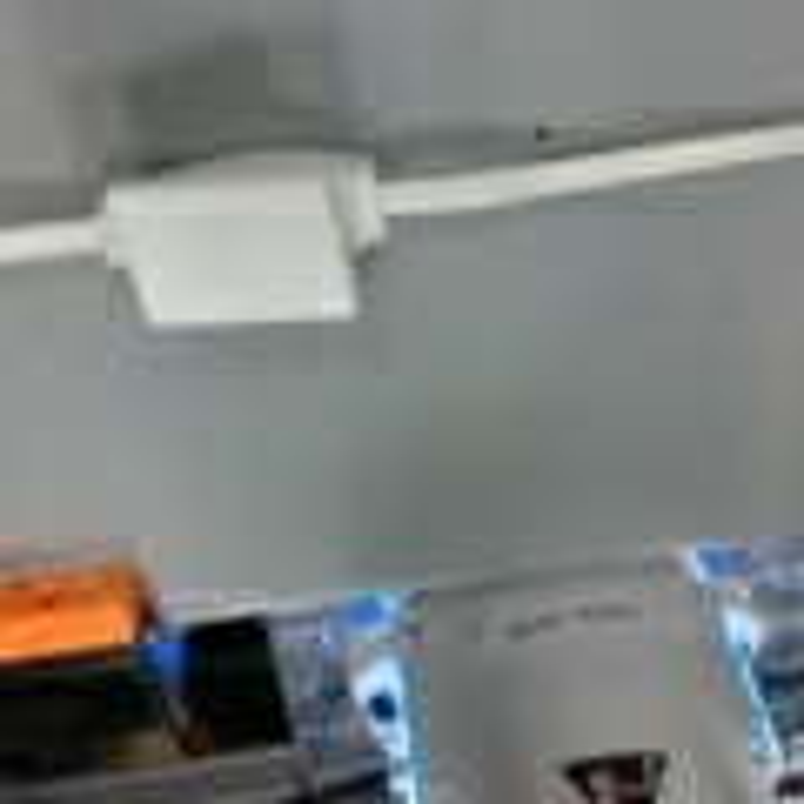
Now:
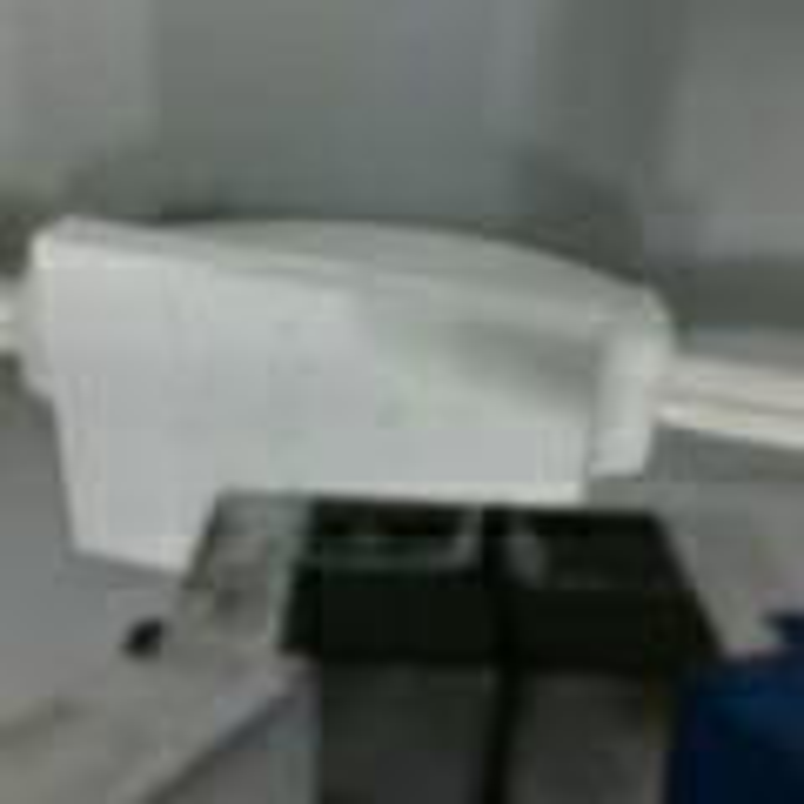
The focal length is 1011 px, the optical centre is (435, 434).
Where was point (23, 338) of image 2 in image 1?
[102, 243]
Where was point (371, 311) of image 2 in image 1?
[241, 192]
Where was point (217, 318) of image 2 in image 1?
[184, 209]
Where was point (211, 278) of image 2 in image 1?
[177, 194]
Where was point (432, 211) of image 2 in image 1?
[262, 144]
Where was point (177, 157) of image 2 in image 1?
[145, 148]
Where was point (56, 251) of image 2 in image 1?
[115, 198]
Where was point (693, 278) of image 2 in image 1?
[385, 146]
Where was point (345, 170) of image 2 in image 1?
[219, 136]
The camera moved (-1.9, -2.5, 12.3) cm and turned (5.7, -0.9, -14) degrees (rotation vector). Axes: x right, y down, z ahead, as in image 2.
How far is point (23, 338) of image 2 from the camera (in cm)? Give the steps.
Match in image 1: (102, 243)
Lens distortion: small
Corrected for the turn = (102, 243) rotated by (-5.7, 0.9, 14) degrees = (168, 274)
Disparity in x = 168 − 23 = 145 px
Pixels from centre = 168 − 435 = -267 px
Depth = (focal length × move right − pixels from centre × move ahead) ÷ disparity = (1011 × (-1.9) − (-267) × 12.3) ÷ 145 = (-1920.9 − (-3284.1)) ÷ 145 = 1363.2 ÷ 145 = 9.4 cm
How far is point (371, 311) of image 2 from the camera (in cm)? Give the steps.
Match in image 1: (241, 192)
Lens distortion: small
Corrected for the turn = (241, 192) rotated by (-5.7, 0.9, 14) degrees = (312, 259)
Disparity in x = 312 − 371 = -59 px
Pixels from centre = 312 − 435 = -123 px
Depth = (focal length × move right − pixels from centre × move ahead) ÷ disparity = (1011 × (-1.9) − (-123) × 12.3) ÷ (-59) = (-1920.9 − (-1512.9)) ÷ (-59) = -408 ÷ (-59) = 6.9 cm
